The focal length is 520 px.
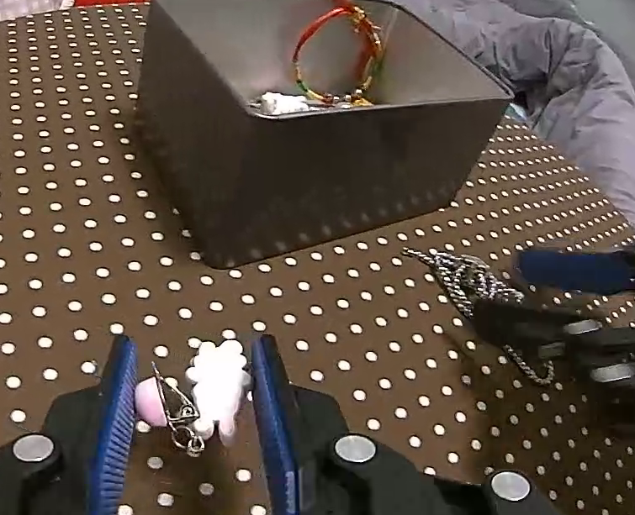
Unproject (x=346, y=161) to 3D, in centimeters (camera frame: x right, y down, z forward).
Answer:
(1.1, -3.3, 17.7)

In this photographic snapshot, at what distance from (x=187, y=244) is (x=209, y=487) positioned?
0.092 m

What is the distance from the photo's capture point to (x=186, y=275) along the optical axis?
18.0 cm

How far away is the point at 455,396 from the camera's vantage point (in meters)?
0.186

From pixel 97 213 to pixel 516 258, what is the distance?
202 millimetres

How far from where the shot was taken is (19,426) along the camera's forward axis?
0.123 meters

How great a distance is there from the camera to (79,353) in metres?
0.146

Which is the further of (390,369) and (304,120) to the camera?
(390,369)

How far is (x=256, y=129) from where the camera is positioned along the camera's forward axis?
0.148 meters

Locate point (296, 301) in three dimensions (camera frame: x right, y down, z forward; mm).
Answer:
(-7, 16, 190)

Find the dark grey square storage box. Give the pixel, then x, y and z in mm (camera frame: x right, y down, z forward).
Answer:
(310,142), at (-2, -36, 163)

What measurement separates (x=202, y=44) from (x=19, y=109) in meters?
0.092

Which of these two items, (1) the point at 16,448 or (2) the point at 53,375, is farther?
(2) the point at 53,375

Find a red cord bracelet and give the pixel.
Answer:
(340, 41)

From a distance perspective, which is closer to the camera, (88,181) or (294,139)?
(294,139)

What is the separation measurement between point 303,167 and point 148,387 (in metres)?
0.089

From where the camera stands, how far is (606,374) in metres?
0.138

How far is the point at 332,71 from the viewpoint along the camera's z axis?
26.1cm

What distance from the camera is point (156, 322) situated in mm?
164
